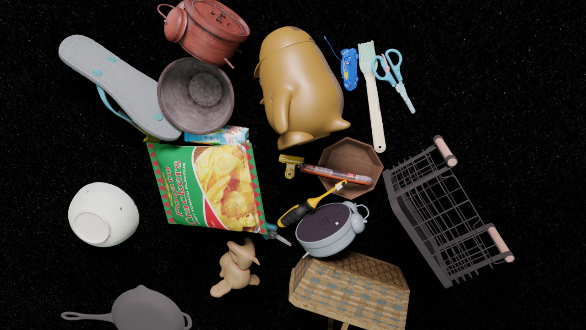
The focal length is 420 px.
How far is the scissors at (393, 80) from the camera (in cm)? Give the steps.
Edge pixels: (395, 48), (410, 113)
Physical size across the view ≈ 12.2 cm
Size in the image = sqrt((410 - 395)^2 + (113 - 48)^2) = 67 px
Distance = focal length * physical size / size in the image = 420 * 12.2 / 67 = 76.5 cm
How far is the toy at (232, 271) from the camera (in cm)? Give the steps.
Edge pixels: (228, 241), (227, 292)
Physical size across the view ≈ 11.5 cm
Size in the image = sqrt((228 - 227)^2 + (292 - 241)^2) = 51 px
Distance = focal length * physical size / size in the image = 420 * 11.5 / 51 = 94.7 cm
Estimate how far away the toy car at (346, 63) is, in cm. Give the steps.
Edge pixels: (326, 37), (348, 91)
Physical size across the view ≈ 10.7 cm
Size in the image = sqrt((348 - 326)^2 + (91 - 37)^2) = 58 px
Distance = focal length * physical size / size in the image = 420 * 10.7 / 58 = 77.5 cm
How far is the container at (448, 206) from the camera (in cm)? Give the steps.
Edge pixels: (435, 135), (511, 263)
Physical size across the view ≈ 27.7 cm
Size in the image = sqrt((511 - 435)^2 + (263 - 135)^2) = 149 px
Distance = focal length * physical size / size in the image = 420 * 27.7 / 149 = 78.1 cm
